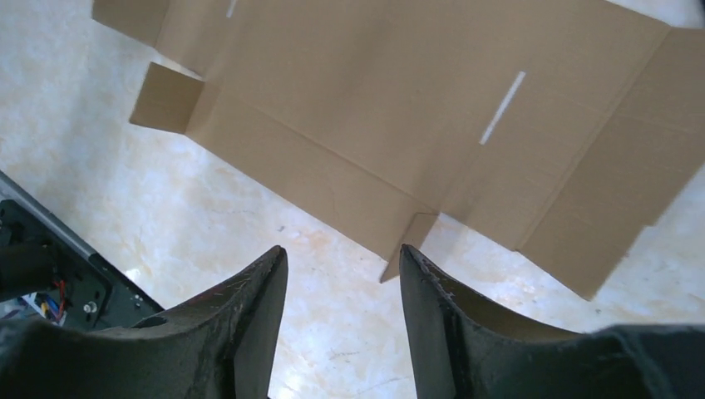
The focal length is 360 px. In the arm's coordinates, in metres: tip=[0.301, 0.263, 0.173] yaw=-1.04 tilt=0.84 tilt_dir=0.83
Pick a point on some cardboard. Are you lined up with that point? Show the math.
Cardboard: pixel (503, 114)
Going straight down, the gripper lands at: (405, 213)
Gap right in the image: about 0.073 m
Gap up in the image: about 0.077 m
Image right, in the arm's axes = (cos(yaw), sin(yaw)) = (cos(-1.04), sin(-1.04)) = (0.506, -0.862)
Image up, in the arm's axes = (-sin(yaw), cos(yaw)) = (0.862, 0.506)
Move = gap right * image right + gap up * image up = 0.073 * (0.506, -0.862) + 0.077 * (0.862, 0.506) = (0.103, -0.024) m
Target = tip + move = (0.301, 0.263) + (0.103, -0.024) = (0.404, 0.239) m
Distance to move = sqrt(0.103^2 + (-0.024)^2) = 0.106 m
Lined up (within 0.02 m)? 0.106 >= 0.02, so no
